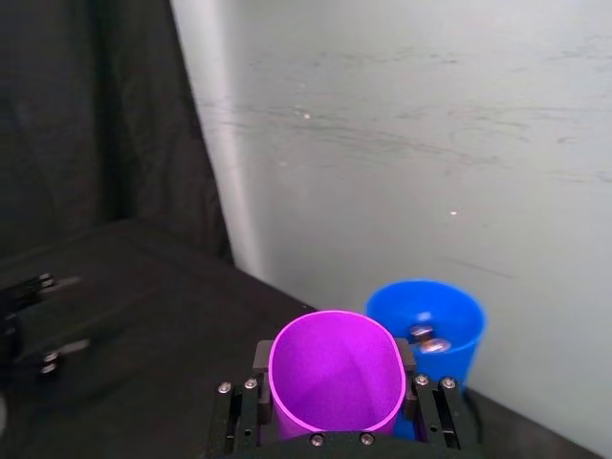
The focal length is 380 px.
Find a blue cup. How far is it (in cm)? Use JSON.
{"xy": [403, 305], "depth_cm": 23.9}
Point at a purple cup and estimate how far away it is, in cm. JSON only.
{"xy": [337, 368], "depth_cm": 16.8}
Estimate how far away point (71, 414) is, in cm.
37.4
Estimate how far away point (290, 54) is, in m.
0.74
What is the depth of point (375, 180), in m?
0.71
